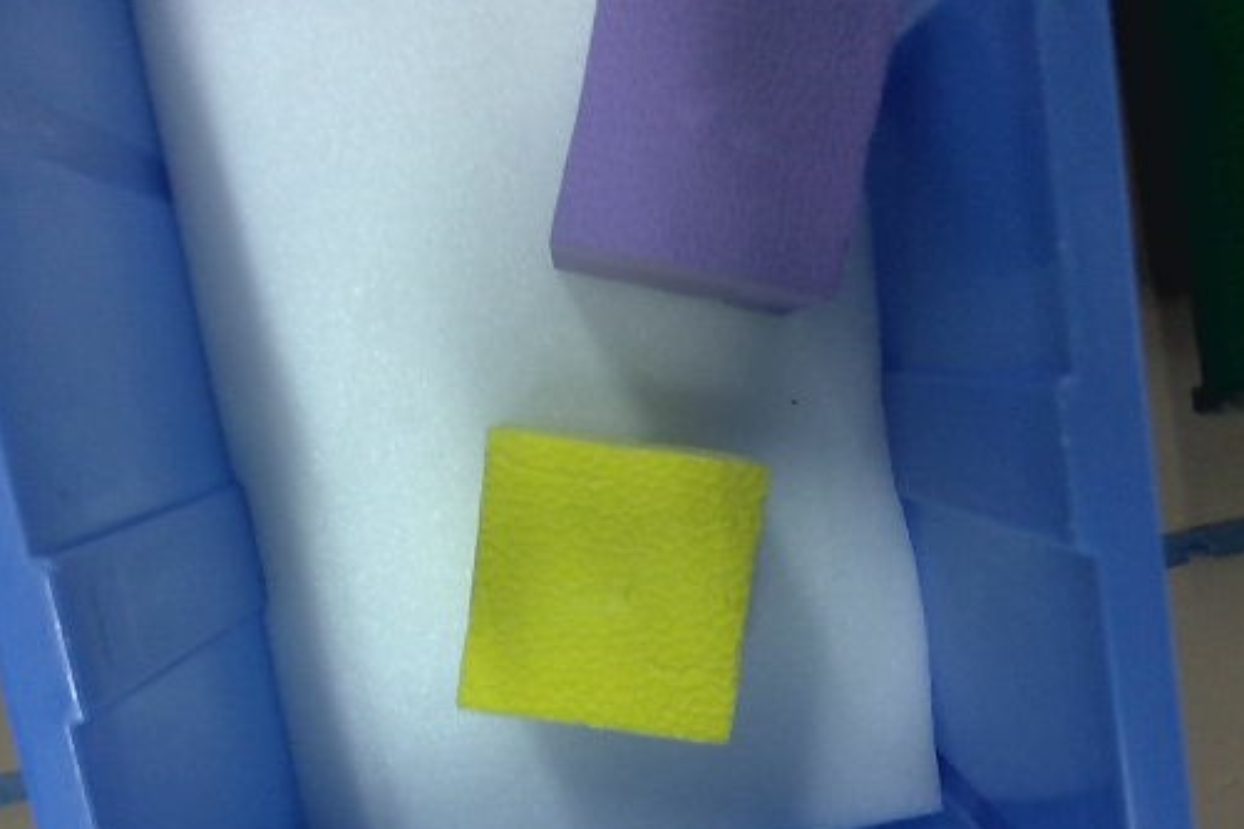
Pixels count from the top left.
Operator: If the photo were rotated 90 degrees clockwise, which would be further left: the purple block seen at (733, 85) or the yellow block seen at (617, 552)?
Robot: the yellow block
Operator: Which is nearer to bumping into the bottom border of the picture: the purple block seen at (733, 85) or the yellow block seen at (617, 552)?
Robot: the yellow block
